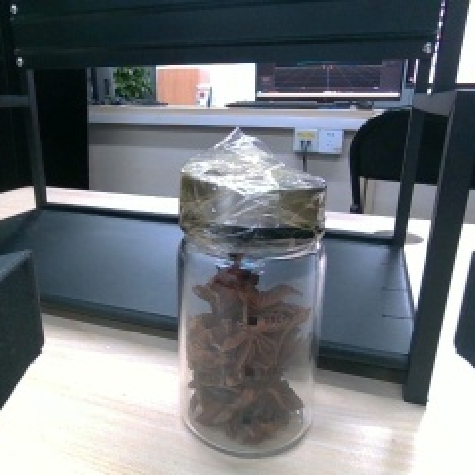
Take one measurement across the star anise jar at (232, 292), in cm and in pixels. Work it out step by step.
Actual size: about 6.3 cm
Edges: (181, 292), (321, 294)
Size in pixels = sqrt((321 - 181)^2 + (294 - 292)^2) = 140 px
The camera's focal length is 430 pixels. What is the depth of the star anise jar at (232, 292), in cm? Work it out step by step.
Depth = focal length * actual size / size in pixels = 430 * 6.3 / 140 = 19.4 cm
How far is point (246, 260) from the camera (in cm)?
17.5
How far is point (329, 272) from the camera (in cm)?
38.9
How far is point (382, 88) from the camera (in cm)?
201.3
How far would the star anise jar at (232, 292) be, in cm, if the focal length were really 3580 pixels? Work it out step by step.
Depth = focal length * actual size / size in pixels = 3580 * 6.3 / 140 = 161.1 cm
